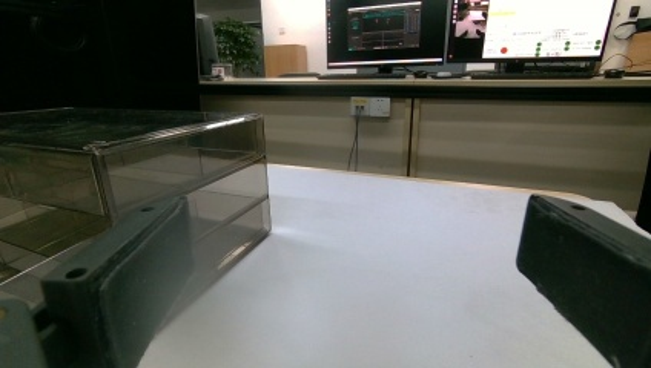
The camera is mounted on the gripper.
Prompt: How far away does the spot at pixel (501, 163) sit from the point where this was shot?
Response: About 96.9 cm

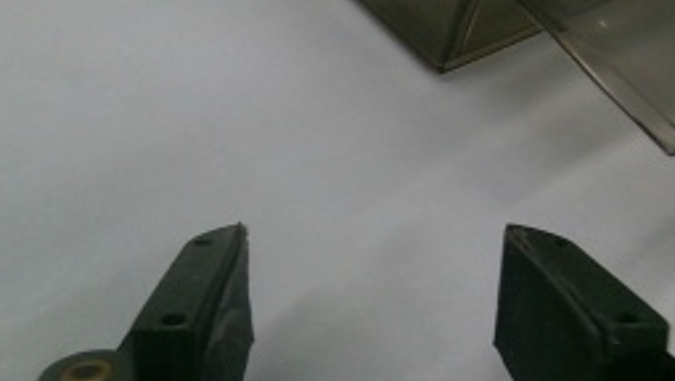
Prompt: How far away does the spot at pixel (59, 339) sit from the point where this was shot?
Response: About 12.0 cm

